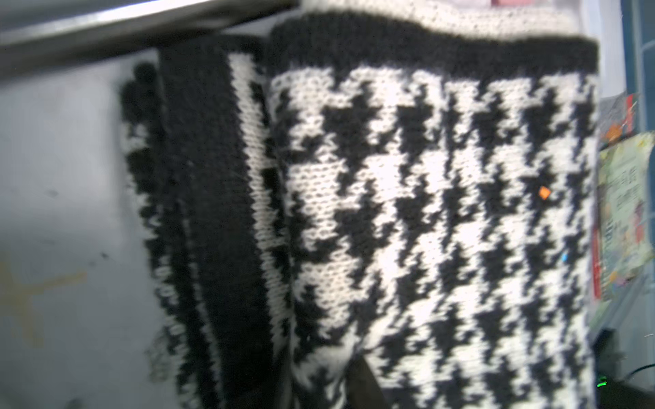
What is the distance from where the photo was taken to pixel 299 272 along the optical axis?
7.0 centimetres

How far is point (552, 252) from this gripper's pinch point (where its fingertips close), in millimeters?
109

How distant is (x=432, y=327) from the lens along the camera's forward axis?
91 millimetres

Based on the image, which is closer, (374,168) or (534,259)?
(374,168)

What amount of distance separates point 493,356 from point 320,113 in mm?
118

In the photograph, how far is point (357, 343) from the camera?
0.074m

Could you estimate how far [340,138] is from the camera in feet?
0.213

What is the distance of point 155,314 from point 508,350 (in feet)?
0.479

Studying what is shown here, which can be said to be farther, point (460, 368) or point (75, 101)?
point (460, 368)

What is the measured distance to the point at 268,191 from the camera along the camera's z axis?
0.275ft

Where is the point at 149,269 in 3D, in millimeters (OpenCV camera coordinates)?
(-61, 18, 81)

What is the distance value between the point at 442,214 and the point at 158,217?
0.330ft

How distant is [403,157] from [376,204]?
0.017m

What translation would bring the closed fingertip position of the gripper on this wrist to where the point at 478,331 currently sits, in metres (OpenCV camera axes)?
(0.066, -0.004, 0.002)

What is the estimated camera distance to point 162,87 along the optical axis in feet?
0.248

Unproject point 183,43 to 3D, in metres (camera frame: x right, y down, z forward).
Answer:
(-0.047, -0.054, 0.078)

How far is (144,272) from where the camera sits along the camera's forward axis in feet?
0.268

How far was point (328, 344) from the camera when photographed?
70 millimetres

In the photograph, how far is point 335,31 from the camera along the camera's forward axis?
64 mm

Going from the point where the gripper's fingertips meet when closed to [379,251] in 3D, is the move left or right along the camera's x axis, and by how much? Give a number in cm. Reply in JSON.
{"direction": "right", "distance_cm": 1.8}

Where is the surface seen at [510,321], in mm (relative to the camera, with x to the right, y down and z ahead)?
(83, 44, 101)

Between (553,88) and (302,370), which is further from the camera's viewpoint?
(553,88)

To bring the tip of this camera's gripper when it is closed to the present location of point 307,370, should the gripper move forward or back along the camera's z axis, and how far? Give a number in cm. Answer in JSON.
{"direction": "back", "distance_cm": 2.5}

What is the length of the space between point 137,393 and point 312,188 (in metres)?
0.094

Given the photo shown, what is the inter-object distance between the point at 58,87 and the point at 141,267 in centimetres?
5.8
